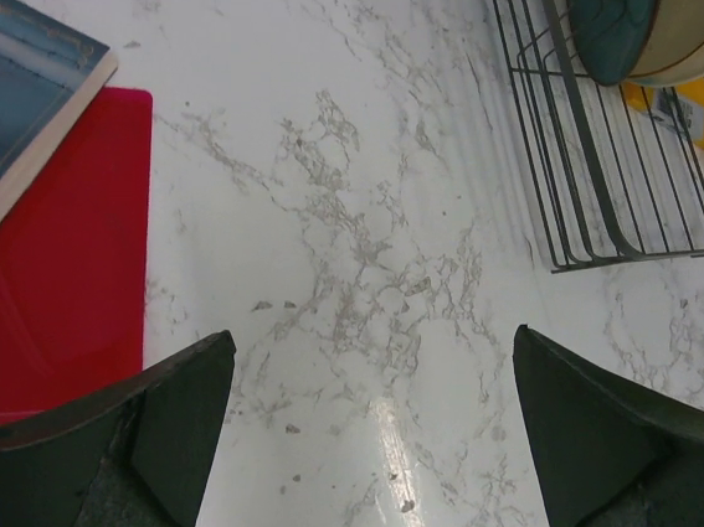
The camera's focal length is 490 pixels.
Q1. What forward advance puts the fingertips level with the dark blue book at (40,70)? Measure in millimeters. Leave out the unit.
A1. 244

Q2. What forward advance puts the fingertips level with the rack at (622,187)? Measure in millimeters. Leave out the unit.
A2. 305

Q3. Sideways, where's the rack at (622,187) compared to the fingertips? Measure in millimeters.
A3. 251 to the right

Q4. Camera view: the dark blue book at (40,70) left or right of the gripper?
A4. left

